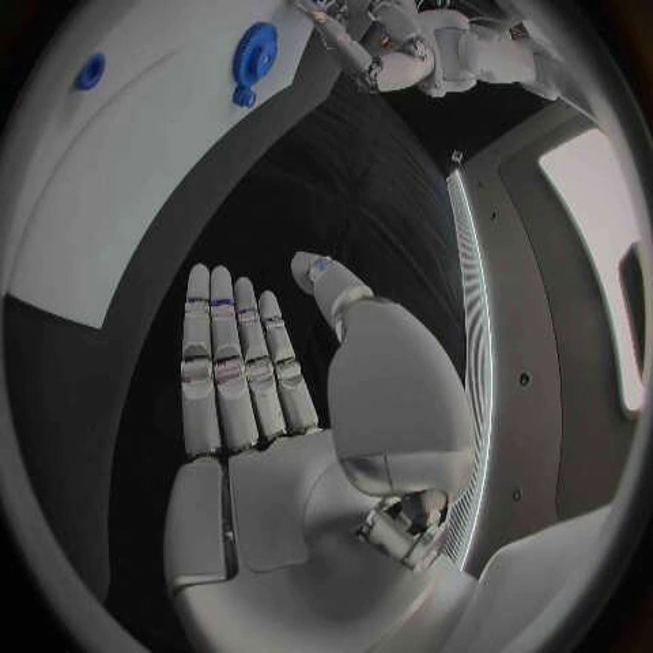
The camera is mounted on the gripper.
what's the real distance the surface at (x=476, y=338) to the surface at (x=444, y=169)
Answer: 102.2 inches
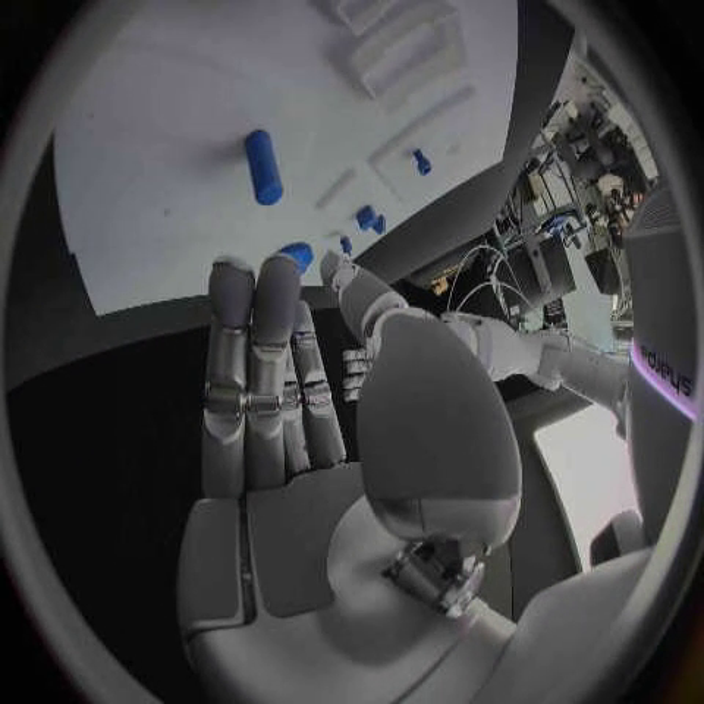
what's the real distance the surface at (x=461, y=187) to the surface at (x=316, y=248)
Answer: 9.7 inches
